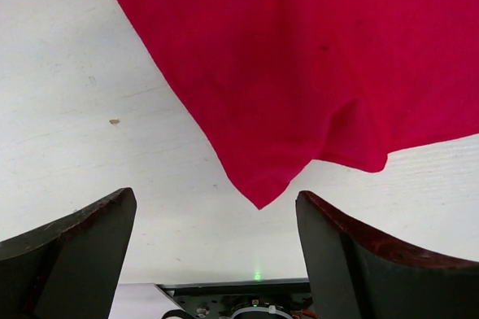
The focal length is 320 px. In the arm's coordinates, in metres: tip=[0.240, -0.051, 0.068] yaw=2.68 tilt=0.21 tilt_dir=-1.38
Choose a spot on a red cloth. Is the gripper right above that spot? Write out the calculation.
Red cloth: pixel (348, 64)
Spot straight below the gripper: (228, 133)
Error right in the image ≈ 0.057 m
Error up in the image ≈ 0.047 m
Image right, in the arm's axes = (cos(yaw), sin(yaw)) = (cos(2.68), sin(2.68)) = (-0.895, 0.445)
Image up, in the arm's axes = (-sin(yaw), cos(yaw)) = (-0.445, -0.895)
Move = error right · image right + error up · image up = 0.057 · (-0.895, 0.445) + 0.047 · (-0.445, -0.895) = (-0.072, -0.017) m
New position = tip + move = (0.240, -0.051) + (-0.072, -0.017) = (0.168, -0.068) m
Length of the move = √((-0.072)² + (-0.017)²) = 0.074 m
Lined up (within 0.02 m)? 0.074 ≥ 0.02, so no
